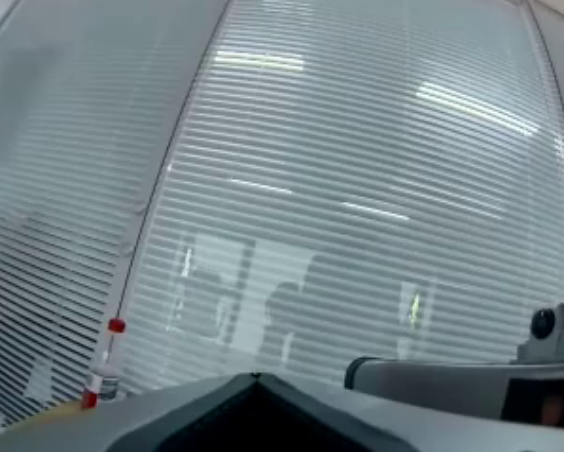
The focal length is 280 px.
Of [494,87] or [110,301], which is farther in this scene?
[494,87]

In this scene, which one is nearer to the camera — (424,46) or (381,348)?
(381,348)

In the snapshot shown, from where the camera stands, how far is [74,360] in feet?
1.668

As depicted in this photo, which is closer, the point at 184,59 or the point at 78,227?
the point at 78,227

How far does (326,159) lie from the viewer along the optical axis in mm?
620

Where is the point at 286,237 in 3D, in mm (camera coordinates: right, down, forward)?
(10, 23, 582)

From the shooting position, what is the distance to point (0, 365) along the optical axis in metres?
0.495

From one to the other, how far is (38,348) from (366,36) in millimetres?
1176

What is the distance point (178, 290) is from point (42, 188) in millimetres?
475

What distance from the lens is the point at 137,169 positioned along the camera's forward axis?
604 mm

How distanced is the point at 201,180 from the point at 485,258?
2.150ft

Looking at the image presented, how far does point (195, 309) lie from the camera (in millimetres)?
549

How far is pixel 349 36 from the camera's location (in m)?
0.706

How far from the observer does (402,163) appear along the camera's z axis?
2.036 ft

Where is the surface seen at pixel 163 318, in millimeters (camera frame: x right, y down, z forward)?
(-244, 193, 544)

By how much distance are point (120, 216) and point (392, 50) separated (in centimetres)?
81.8

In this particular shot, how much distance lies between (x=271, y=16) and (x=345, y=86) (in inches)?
12.60

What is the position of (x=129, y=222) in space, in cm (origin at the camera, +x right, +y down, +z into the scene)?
(-33.1, -1.0, 57.0)

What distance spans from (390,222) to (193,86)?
0.568 meters

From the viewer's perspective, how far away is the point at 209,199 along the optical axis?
59.9 centimetres

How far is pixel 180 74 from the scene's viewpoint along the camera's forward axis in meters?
0.664
